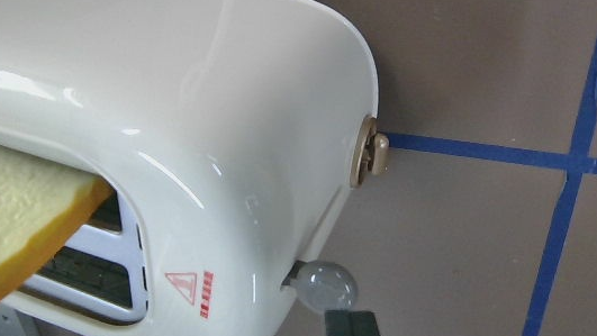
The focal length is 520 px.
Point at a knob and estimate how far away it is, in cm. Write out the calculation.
Pixel: (325, 283)
Endpoints: (289, 287), (356, 287)
Apparent size = 356 - 289 = 67 px
Physical size: about 2.6 cm
Distance = focal length * physical size / apparent size = 520 * 2.6 / 67 = 20.2 cm
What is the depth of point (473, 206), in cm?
32.5
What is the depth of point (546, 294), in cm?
33.9
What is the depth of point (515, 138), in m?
0.295
